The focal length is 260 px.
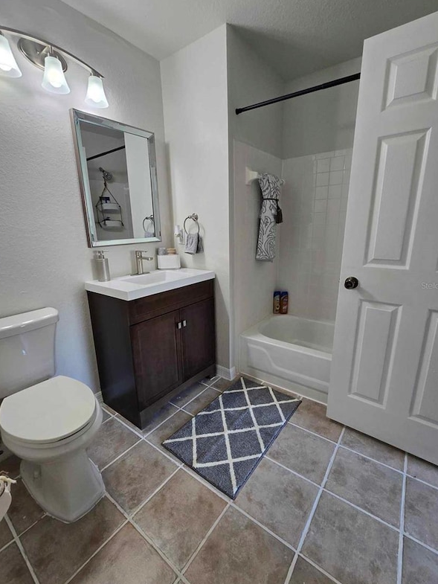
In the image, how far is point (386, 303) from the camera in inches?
53.4

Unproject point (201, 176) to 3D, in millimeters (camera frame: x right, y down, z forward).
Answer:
(-133, -857, 1912)

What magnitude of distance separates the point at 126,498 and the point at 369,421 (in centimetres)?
136

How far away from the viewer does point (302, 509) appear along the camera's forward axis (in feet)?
3.91

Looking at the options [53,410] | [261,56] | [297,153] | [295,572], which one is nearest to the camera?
[295,572]

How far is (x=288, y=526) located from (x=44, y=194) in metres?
2.04

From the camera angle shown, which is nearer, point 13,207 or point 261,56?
point 13,207

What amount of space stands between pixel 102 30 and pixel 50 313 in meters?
1.77

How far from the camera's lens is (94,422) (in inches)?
46.4

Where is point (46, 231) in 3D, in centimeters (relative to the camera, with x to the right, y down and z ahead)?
(-100, -35, 151)

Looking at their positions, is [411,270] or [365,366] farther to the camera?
[365,366]

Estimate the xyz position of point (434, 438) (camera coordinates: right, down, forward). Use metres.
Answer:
(1.10, 0.75, 1.35)

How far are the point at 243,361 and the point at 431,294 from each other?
138cm

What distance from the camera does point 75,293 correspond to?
1.68 meters

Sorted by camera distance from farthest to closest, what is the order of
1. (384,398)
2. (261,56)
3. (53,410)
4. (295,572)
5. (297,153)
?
(297,153) > (261,56) > (384,398) > (53,410) > (295,572)

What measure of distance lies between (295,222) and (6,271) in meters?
2.21

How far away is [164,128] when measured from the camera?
2.05 m

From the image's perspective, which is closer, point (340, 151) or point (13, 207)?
point (13, 207)

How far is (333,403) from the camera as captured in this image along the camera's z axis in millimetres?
1651

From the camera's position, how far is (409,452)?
4.75 feet

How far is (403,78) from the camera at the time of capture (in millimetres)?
1132

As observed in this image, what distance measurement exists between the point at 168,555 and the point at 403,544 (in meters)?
0.93

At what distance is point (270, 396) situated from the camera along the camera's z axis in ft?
6.37
